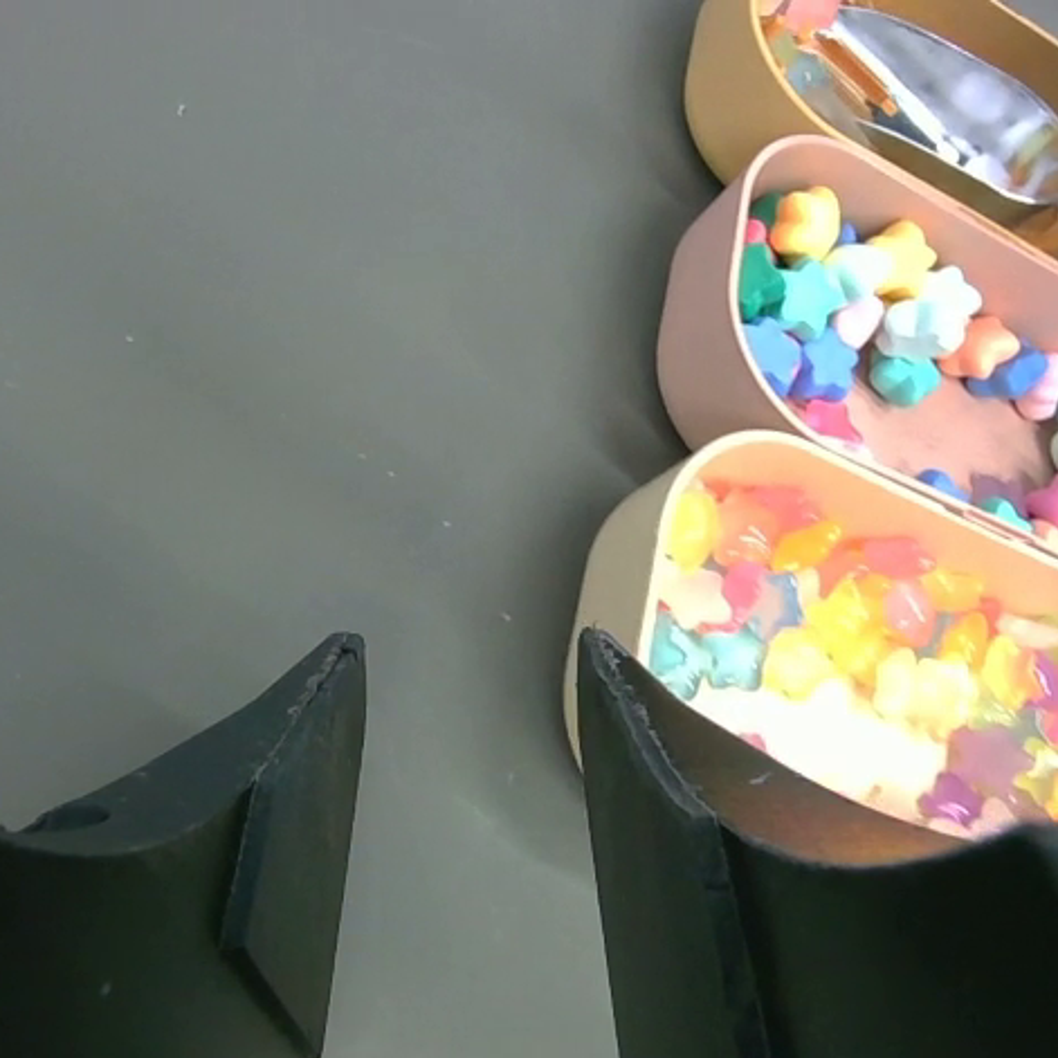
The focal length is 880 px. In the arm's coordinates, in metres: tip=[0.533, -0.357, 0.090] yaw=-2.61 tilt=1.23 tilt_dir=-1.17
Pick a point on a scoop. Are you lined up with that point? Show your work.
Scoop: at (962, 124)
Spot straight below the gripper: (380, 706)
Offset right in the image ≈ 0.188 m
Offset up in the image ≈ 0.200 m
Image right, in the arm's axes = (cos(yaw), sin(yaw)) = (cos(-2.61), sin(-2.61)) = (-0.862, -0.507)
Image up, in the arm's axes = (-sin(yaw), cos(yaw)) = (0.507, -0.862)
Move = offset right × image right + offset up × image up = 0.188 × (-0.862, -0.507) + 0.200 × (0.507, -0.862) = (-0.061, -0.268) m
Target = tip + move = (0.533, -0.357) + (-0.061, -0.268) = (0.472, -0.625) m
Distance to move = √((-0.061)² + (-0.268)²) = 0.275 m
Lined up (within 0.02 m)? 0.275 ≥ 0.02, so no
